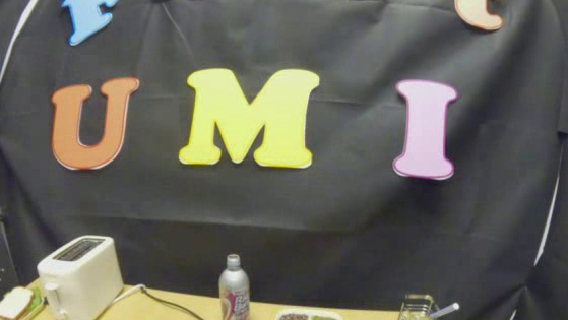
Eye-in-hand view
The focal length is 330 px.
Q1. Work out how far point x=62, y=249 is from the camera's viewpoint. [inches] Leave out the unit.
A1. 26.5

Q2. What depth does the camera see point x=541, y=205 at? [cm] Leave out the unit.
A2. 70.2

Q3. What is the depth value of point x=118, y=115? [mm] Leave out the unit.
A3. 883

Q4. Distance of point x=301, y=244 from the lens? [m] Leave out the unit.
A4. 0.844

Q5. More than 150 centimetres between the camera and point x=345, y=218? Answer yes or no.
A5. no

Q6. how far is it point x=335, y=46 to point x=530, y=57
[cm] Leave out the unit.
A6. 57.7

